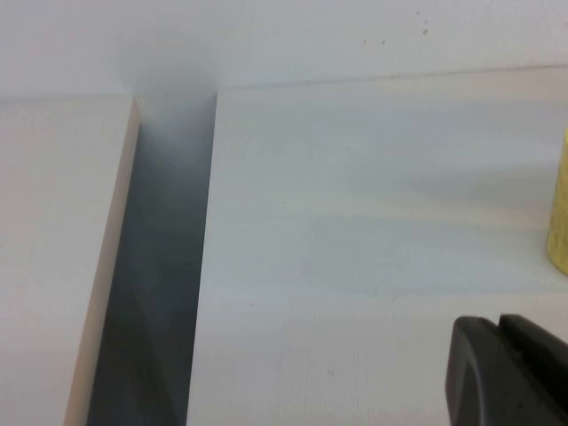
(1) The wooden board located at 53,249 — depth? Measure in inches. Use a full sentence.
Solution: The wooden board located at 53,249 has a depth from the camera of 16.3 in.
(2) Depth to the spot at 459,327, please. Measure in inches. Use a full sentence.
Solution: Along the camera's viewing axis, the spot at 459,327 is 4.3 in out.
(3) Of the spot at 24,247 and the spot at 439,138, which sits deeper in the scene? Use a full sentence.
Solution: Of the two, the spot at 24,247 and the spot at 439,138, the farther is the spot at 439,138.
(4) How far does the spot at 280,177 lie from the point of view of this shot? Measure in inches. Use a full sentence.
Solution: The spot at 280,177 lies at roughly 17.8 in from the camera.
(5) How far into the scene is the spot at 524,143, counting from the camera? Measure in inches. Use a full sentence.
Solution: The range from the camera to the spot at 524,143 is 18.6 in.
(6) Relative to the camera, is the spot at 236,260 farther off than the spot at 484,39? Yes or no?
Solution: No.
(7) Please determine how far apart the spot at 24,247 and the wooden board located at 53,249 are. Measure in inches. Use a full sentence.
Solution: The wooden board located at 53,249 lies at a distance from the spot at 24,247 of about 1.0 in.
